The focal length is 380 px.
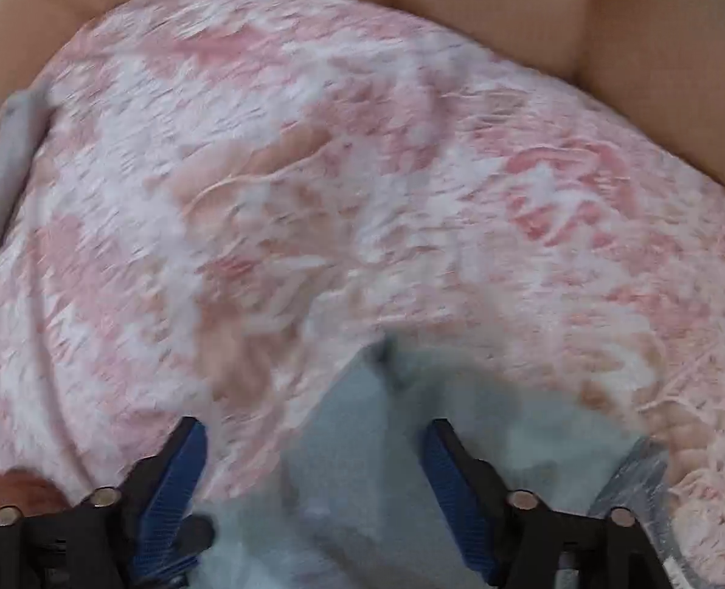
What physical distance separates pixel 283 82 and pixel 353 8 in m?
0.077

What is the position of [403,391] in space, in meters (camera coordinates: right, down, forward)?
(0.015, 0.034, 0.130)

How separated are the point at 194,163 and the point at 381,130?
101mm

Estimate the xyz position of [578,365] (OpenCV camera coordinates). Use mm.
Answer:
(80, 24, 119)

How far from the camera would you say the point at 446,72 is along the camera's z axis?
0.174 metres

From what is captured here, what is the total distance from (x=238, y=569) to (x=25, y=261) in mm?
277

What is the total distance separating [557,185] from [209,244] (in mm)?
165

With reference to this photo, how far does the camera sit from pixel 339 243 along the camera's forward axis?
0.161 m

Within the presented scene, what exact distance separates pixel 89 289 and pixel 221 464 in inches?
5.39

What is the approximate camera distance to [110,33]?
24.8 cm

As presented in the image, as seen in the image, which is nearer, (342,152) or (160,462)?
(160,462)

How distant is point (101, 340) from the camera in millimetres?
179

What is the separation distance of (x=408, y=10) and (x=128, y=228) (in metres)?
0.226

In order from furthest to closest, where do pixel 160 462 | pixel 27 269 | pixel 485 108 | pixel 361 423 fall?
pixel 27 269, pixel 485 108, pixel 361 423, pixel 160 462

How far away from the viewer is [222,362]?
16.4cm

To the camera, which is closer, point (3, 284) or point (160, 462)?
point (160, 462)

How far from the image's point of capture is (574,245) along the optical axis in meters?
0.134

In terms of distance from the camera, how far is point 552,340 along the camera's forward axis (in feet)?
0.409

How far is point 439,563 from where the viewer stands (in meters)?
0.111

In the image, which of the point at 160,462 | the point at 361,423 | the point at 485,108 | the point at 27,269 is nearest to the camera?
the point at 160,462

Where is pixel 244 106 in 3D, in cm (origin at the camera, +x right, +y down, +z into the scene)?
(-6.1, -10.5, 18.0)

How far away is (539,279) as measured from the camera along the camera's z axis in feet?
0.437

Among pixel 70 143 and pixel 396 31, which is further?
pixel 70 143
